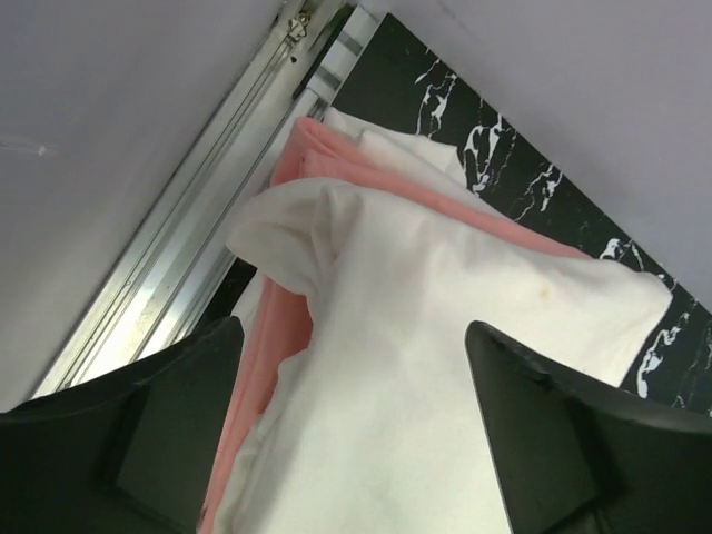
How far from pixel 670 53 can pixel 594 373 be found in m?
0.177

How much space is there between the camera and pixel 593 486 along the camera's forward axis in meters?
0.068

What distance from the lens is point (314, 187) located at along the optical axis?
0.189 meters

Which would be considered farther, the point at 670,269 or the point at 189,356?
the point at 670,269

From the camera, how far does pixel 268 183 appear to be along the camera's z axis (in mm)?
274

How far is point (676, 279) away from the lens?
40.5 centimetres

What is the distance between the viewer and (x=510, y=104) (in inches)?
12.02

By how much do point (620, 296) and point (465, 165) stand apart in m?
0.135

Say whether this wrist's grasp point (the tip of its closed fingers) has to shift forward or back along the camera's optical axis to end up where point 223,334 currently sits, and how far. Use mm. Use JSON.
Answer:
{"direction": "back", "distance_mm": 29}

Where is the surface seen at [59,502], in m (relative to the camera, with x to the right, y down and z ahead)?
(-0.041, 0.031, 0.058)

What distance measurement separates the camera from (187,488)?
96 millimetres

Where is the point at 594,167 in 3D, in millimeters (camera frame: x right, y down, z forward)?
(176, -77, 320)

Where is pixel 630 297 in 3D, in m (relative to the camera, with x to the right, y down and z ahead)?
(0.155, 0.015, 0.244)

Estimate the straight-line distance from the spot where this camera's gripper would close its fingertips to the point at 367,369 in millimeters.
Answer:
41

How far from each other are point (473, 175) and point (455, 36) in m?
0.093

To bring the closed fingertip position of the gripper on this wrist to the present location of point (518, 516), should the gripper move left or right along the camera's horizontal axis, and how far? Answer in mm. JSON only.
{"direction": "right", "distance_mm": 38}

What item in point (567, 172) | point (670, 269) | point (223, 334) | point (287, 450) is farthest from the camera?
point (670, 269)

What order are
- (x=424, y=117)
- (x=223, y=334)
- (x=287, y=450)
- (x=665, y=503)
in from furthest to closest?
1. (x=424, y=117)
2. (x=287, y=450)
3. (x=223, y=334)
4. (x=665, y=503)

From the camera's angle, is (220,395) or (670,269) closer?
(220,395)

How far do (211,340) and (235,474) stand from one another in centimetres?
12.9

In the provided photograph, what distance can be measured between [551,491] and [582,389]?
0.020 metres

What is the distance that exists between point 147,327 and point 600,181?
33.8 cm

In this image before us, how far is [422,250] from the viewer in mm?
194

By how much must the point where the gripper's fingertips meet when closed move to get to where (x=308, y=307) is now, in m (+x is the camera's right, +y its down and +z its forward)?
(-0.020, -0.003, 0.043)

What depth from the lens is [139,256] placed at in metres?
0.252

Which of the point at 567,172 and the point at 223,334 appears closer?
the point at 223,334

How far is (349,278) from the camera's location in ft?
0.601
